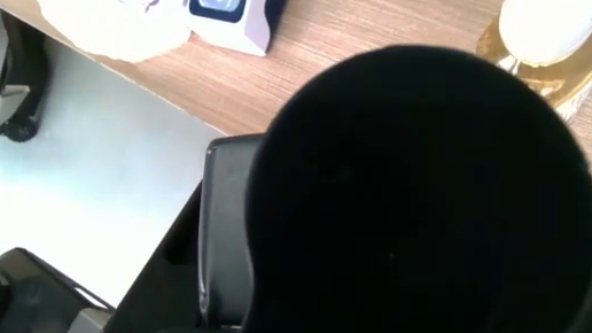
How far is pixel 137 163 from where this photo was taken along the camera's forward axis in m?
1.604

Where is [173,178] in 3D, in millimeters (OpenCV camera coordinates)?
(-478, 47, 1499)

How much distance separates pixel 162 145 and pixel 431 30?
1368 mm

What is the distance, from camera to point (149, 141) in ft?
5.204

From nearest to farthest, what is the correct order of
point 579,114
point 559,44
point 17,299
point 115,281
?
point 559,44
point 579,114
point 17,299
point 115,281

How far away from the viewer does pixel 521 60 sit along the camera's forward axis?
174 millimetres

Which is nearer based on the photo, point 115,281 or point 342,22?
point 342,22

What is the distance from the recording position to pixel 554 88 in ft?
0.607

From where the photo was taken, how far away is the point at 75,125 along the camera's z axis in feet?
5.979

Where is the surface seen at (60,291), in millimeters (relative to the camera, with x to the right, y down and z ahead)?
(-312, 165, 509)

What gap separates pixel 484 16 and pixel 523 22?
0.203 m

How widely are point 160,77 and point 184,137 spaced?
100.0cm

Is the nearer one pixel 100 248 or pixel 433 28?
pixel 433 28

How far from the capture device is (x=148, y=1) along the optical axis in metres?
0.472

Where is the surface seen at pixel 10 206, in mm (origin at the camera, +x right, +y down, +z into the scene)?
(-1441, 201, 1960)

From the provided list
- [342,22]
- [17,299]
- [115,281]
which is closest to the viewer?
[342,22]

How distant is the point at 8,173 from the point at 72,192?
0.548m

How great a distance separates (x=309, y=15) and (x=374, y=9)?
79mm

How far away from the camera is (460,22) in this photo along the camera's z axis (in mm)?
349

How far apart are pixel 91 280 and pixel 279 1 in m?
1.596

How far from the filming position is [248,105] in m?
0.458

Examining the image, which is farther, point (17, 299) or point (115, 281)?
point (115, 281)

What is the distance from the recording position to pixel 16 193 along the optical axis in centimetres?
195.6
